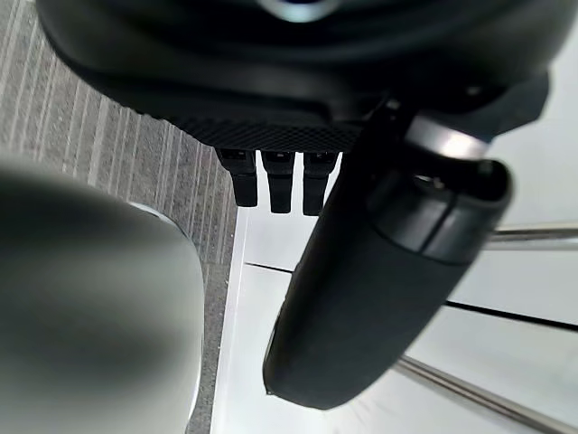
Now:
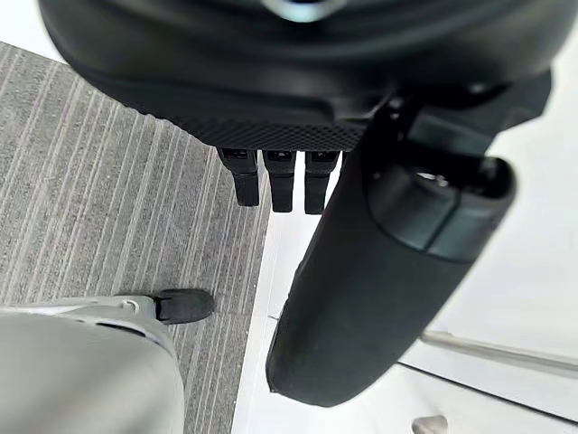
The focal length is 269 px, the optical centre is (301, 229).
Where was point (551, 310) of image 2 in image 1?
hidden
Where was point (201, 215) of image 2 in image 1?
[168, 163]
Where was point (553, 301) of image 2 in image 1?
hidden
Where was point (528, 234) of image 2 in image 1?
hidden
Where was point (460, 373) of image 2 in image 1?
hidden
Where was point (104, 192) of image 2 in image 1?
[58, 136]
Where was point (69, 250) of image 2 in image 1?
hidden
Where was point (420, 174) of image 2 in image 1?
on the gripper
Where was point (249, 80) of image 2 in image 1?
on the gripper
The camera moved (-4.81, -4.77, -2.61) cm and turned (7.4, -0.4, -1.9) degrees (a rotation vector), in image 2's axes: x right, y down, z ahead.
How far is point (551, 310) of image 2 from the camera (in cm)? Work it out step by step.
In image 1: hidden, so can't triangulate
Depth ≈ 16.2 cm
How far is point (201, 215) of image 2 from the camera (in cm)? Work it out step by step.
In image 1: (168, 163)
Lens distortion: small
Without the rotation = (168, 163) rotated by (-7.4, 0.4, 1.9) degrees = (175, 195)
Shift in x = 175 - 201 = -26 px
Pixels from centre = 175 - 301 = -126 px
Depth = (focal length * move right - pixels from centre * move ahead) / shift = (269 * (-4.81) - (-126) * (-2.61)) / (-26) = (-1293.89 - 328.86) / (-26) = -1622.75 / (-26) = 62.4 cm
